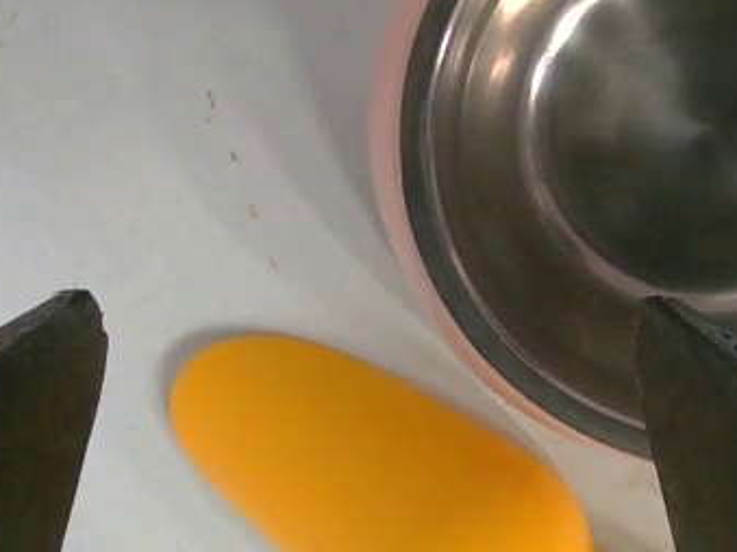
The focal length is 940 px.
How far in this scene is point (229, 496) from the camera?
26.1cm

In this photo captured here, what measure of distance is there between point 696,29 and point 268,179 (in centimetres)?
11.4

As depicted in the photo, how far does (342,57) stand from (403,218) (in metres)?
0.064

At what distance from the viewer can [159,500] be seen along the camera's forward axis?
276 millimetres

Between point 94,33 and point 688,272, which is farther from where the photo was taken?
point 94,33

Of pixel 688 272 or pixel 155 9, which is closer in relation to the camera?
pixel 688 272

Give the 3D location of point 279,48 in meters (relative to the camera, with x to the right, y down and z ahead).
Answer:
(-0.024, -0.060, 0.242)

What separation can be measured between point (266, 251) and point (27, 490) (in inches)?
5.41

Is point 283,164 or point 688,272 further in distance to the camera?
point 283,164

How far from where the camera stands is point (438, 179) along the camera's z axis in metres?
0.192

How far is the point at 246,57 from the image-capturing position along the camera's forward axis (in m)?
0.244

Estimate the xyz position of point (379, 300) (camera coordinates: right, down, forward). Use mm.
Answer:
(3, 6, 251)

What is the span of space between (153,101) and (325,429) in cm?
9.9

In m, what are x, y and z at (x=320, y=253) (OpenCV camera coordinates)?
(-0.013, -0.006, 0.251)

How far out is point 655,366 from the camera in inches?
5.49

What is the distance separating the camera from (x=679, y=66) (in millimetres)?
216

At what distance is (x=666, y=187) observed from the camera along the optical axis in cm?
22.0

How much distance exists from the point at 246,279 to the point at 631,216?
103mm

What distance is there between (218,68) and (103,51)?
0.033m

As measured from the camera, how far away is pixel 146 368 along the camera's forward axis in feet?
0.880

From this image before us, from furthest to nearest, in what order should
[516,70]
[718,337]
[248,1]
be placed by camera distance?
1. [248,1]
2. [516,70]
3. [718,337]

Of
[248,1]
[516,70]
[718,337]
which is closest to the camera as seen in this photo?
[718,337]

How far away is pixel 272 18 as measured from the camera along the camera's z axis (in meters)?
0.240
